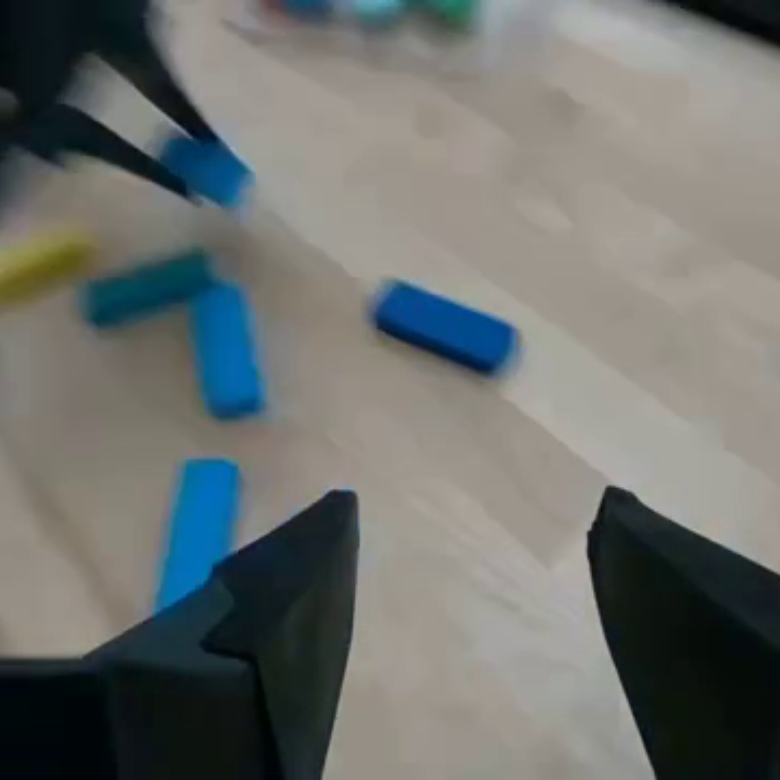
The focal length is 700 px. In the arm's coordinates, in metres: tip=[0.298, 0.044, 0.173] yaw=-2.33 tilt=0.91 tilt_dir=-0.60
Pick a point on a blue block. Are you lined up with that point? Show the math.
Blue block: pixel (206, 172)
Spot straight below the gripper: (538, 691)
Offset right in the image ~ -0.148 m
Offset up in the image ~ 0.248 m
Image right, in the arm's axes = (cos(yaw), sin(yaw)) = (cos(-2.33), sin(-2.33)) = (-0.688, -0.725)
Image up, in the arm's axes = (-sin(yaw), cos(yaw)) = (0.725, -0.688)
Move = offset right * image right + offset up * image up = -0.148 * (-0.688, -0.725) + 0.248 * (0.725, -0.688) = (0.282, -0.063) m
Goal = tip + move = (0.298, 0.044) + (0.282, -0.063) = (0.580, -0.019) m
Distance to move = sqrt(0.282**2 + (-0.063)**2) = 0.289 m
Lined up (within 0.02 m)? 0.289 >= 0.02, so no
